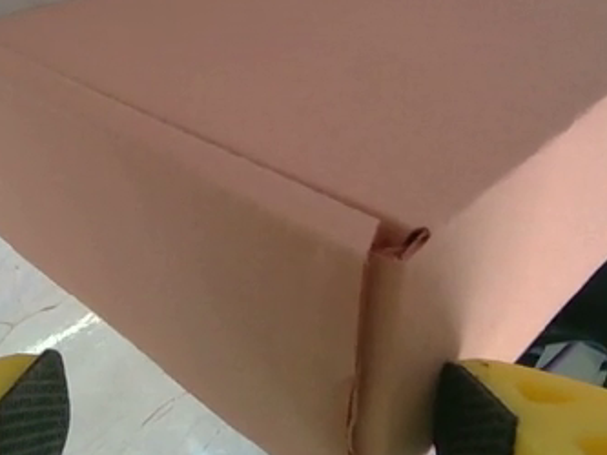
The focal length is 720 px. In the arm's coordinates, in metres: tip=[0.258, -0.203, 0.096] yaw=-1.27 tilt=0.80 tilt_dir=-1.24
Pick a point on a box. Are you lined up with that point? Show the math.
Box: pixel (363, 84)
Going straight down, the gripper lands at: (249, 393)
Error right in the image ≈ 0.033 m
Error up in the image ≈ 0.032 m
Image right, in the arm's axes = (cos(yaw), sin(yaw)) = (cos(-1.27), sin(-1.27)) = (0.296, -0.955)
Image up, in the arm's axes = (-sin(yaw), cos(yaw)) = (0.955, 0.296)
Move = error right × image right + error up × image up = 0.033 × (0.296, -0.955) + 0.032 × (0.955, 0.296) = (0.040, -0.022) m
New position = tip + move = (0.258, -0.203) + (0.040, -0.022) = (0.298, -0.225) m
Length of the move = √(0.040² + (-0.022)²) = 0.046 m
Lined up (within 0.02 m)? 0.046 ≥ 0.02, so no
